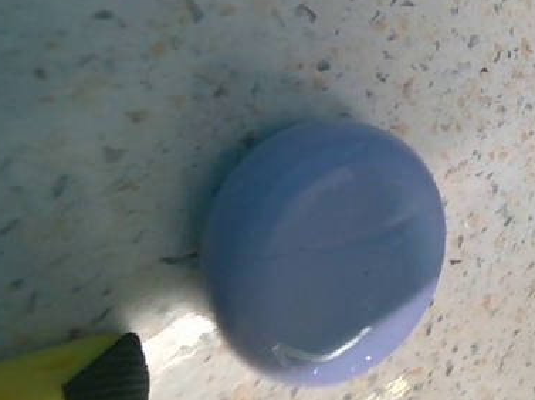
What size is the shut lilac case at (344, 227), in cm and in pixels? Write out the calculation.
Real size: about 4.7 cm
Endpoints: (230, 342), (416, 156)
Size in the image = sqrt((416 - 230)^2 + (342 - 156)^2) = 263 px
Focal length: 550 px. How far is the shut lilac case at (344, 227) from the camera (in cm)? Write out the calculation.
Depth = focal length * real size / size in the image = 550 * 4.7 / 263 = 9.8 cm
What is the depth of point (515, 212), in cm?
15.1
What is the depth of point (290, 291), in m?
0.092
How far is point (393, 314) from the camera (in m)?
0.106
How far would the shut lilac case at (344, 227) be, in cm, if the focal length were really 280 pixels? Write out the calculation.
Depth = focal length * real size / size in the image = 280 * 4.7 / 263 = 5.0 cm
